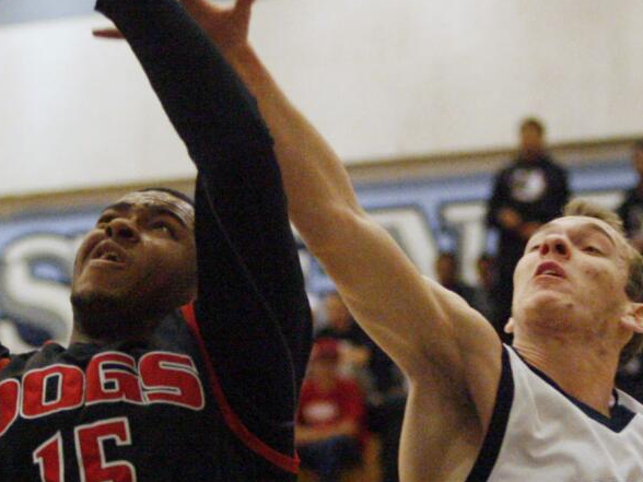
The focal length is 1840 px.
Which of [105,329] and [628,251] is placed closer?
[105,329]

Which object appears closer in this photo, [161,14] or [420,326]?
[161,14]

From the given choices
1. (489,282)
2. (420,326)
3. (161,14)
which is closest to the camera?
(161,14)

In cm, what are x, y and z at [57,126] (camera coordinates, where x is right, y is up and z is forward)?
(-256, 111, 1802)

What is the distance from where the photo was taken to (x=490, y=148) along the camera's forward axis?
1628 centimetres

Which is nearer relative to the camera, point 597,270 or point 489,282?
point 597,270

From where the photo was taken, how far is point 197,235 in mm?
3178

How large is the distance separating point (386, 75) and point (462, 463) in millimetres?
13071

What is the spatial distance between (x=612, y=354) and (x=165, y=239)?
1.23 meters

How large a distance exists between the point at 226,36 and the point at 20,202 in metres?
15.2

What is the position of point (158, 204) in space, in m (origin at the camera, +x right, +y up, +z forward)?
(-0.31, 0.07, 3.53)

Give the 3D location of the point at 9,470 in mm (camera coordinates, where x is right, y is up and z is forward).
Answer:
(-547, -403, 3237)

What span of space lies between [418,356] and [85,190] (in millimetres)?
14381

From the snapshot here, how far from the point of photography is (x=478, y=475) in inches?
149

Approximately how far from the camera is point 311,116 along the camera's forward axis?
16.7 metres

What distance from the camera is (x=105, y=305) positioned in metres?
3.42

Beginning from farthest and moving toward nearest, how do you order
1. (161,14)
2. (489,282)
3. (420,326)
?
(489,282)
(420,326)
(161,14)

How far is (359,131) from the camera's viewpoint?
16.7 meters

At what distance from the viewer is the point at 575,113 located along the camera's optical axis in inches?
629

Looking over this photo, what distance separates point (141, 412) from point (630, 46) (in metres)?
13.1

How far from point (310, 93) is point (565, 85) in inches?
95.1

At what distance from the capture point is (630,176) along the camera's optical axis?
15.8m

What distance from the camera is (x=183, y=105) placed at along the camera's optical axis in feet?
9.98
